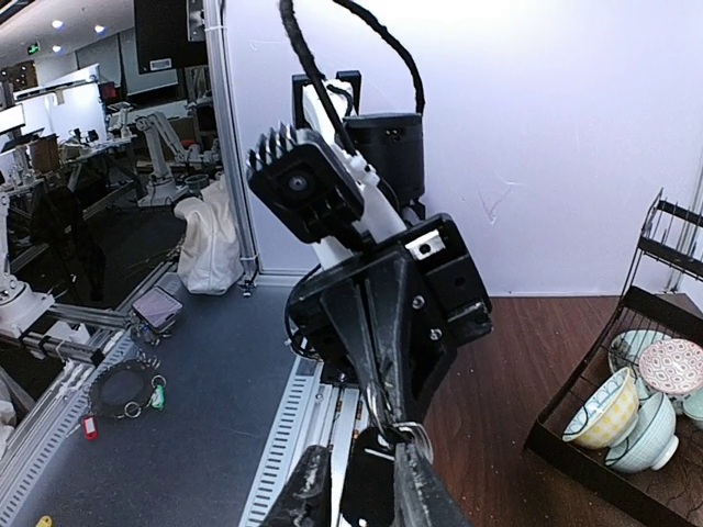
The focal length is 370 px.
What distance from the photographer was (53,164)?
7.905 ft

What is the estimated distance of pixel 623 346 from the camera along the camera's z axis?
0.507 metres

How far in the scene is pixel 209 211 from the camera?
2.388 ft

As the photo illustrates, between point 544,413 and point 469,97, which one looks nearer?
point 544,413

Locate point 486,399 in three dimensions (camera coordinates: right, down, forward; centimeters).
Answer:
(18.6, 19.8, 48.9)

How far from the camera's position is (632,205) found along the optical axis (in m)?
0.636

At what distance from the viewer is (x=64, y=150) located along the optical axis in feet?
8.595

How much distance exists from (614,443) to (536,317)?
13.02 inches

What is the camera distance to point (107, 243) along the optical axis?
271.6 cm

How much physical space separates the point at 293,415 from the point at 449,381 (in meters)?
0.233

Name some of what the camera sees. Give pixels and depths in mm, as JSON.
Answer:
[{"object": "black tag", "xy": [368, 483], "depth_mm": 115}]

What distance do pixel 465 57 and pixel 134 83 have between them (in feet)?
20.714

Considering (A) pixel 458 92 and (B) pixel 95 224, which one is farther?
(B) pixel 95 224

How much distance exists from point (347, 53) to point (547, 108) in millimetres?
372

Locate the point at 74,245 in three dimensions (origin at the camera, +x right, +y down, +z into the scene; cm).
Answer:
(-157.7, -8.6, 167.5)

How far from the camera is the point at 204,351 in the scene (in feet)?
1.958

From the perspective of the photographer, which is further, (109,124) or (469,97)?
(109,124)

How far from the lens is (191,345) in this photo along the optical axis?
0.611 m
